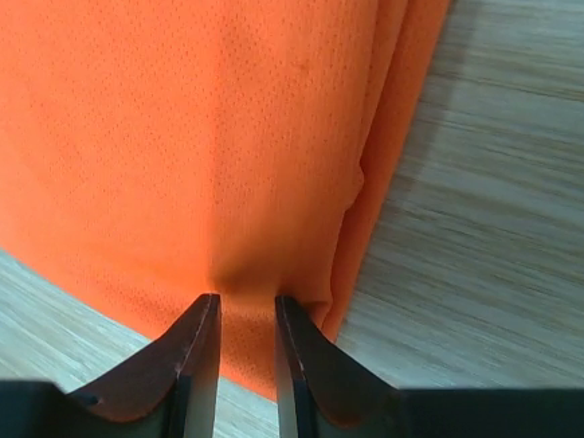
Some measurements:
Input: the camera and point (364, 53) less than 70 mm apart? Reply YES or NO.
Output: NO.
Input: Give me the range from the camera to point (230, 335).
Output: About 152 mm.
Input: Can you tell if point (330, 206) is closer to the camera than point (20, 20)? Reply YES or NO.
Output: YES.
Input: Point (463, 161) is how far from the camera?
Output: About 114 mm.
